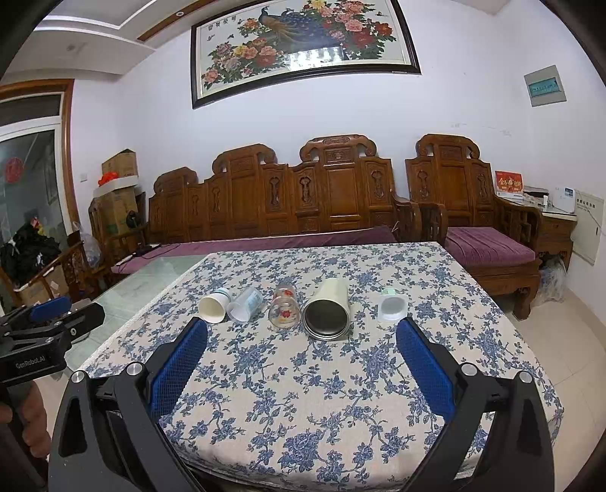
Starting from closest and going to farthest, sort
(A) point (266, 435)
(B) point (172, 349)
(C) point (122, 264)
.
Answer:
1. (B) point (172, 349)
2. (A) point (266, 435)
3. (C) point (122, 264)

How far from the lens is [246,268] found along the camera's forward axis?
817 mm

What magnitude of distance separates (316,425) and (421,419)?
0.147 meters

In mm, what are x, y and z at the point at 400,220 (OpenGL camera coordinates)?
(533, 189, -1166)

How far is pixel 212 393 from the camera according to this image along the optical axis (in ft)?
1.040

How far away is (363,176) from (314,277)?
1.028 m

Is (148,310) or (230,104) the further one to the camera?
(230,104)

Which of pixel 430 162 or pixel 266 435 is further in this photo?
pixel 430 162

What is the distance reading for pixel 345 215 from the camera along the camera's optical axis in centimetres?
150.5

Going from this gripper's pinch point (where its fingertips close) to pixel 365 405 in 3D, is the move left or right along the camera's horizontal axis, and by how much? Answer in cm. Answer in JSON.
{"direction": "right", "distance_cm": 9.0}

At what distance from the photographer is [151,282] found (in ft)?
2.591

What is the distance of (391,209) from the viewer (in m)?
1.427

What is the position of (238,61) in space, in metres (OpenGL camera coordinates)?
(-0.504, 1.548, -1.326)

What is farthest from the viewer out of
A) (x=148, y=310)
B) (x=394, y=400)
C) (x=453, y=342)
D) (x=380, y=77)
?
(x=380, y=77)

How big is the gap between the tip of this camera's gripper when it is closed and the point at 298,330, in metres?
0.358

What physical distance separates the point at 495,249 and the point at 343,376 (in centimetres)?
104.3

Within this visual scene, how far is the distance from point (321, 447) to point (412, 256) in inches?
26.61

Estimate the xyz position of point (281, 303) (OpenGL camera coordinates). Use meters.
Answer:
(-0.042, -0.100, -0.476)

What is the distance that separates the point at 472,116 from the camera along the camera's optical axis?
1.145 metres

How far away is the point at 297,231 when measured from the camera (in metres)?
1.589

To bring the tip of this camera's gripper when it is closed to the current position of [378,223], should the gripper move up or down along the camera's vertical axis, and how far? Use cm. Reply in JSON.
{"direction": "up", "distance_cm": 24.7}

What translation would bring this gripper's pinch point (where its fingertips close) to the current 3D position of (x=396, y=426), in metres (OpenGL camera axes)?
(0.126, -0.192, -0.101)

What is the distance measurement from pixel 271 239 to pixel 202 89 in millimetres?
1432

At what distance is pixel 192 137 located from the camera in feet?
5.387

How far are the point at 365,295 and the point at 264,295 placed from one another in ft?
0.874

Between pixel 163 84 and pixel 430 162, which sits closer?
pixel 430 162

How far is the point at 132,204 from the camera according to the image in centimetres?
176.6
